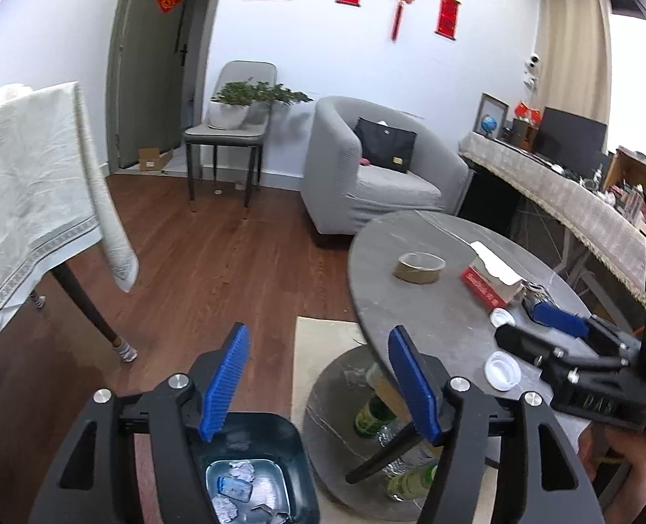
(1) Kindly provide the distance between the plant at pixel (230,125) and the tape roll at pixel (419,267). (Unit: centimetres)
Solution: approximately 128.5 cm
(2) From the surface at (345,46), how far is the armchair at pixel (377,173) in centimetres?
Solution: approximately 86.9 cm
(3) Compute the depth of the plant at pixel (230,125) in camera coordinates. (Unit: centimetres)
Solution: approximately 120.2 cm
